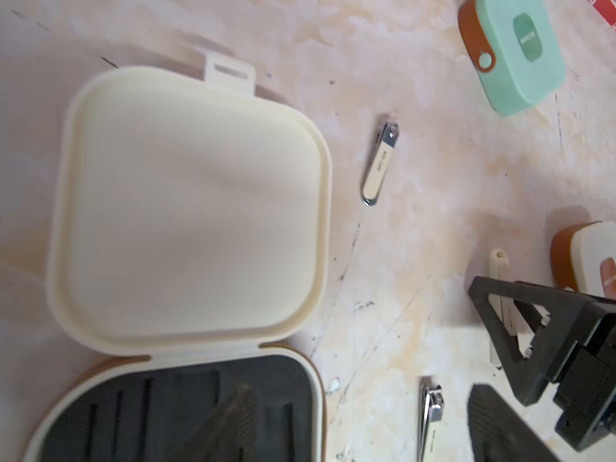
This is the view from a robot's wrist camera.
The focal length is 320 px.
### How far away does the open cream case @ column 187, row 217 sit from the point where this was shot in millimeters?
161 mm

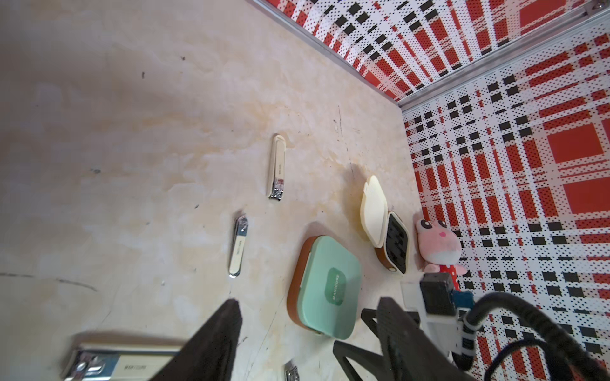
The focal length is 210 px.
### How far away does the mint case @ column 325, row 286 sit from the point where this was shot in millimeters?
279 mm

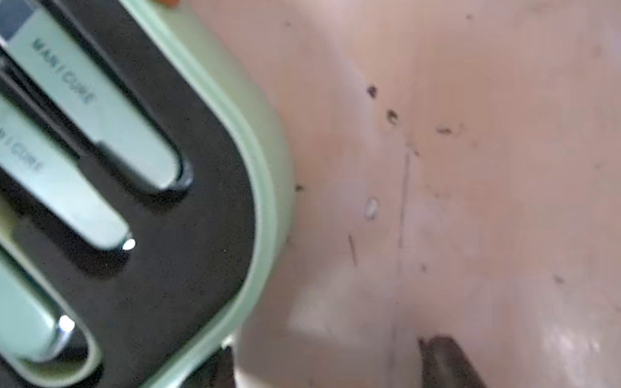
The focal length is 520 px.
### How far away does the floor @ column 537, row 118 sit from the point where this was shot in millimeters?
93 mm

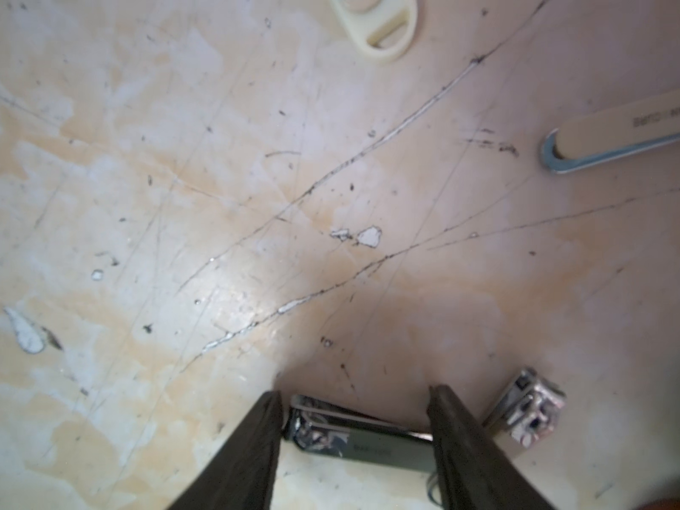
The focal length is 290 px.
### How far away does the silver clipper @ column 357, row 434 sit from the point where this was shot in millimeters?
94 mm

